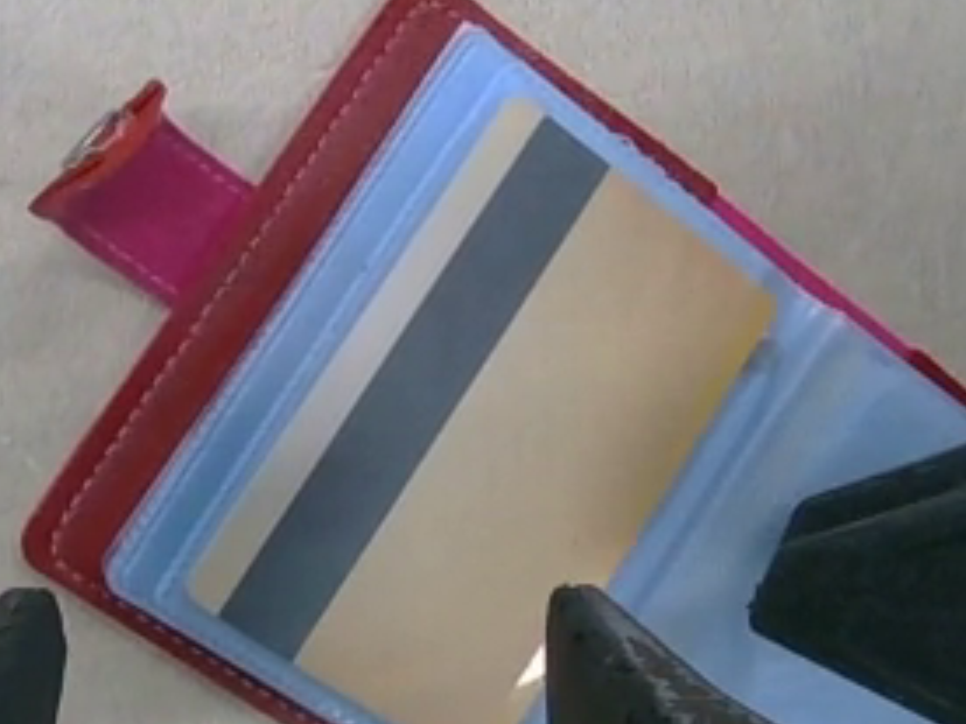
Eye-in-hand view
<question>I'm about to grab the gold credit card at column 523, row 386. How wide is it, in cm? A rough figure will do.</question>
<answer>About 5 cm, judging by the image.</answer>
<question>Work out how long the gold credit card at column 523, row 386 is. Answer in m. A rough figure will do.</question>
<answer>Roughly 0.09 m.</answer>
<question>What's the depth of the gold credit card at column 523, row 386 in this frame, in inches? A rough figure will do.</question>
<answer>Roughly 8 in from the viewpoint.</answer>
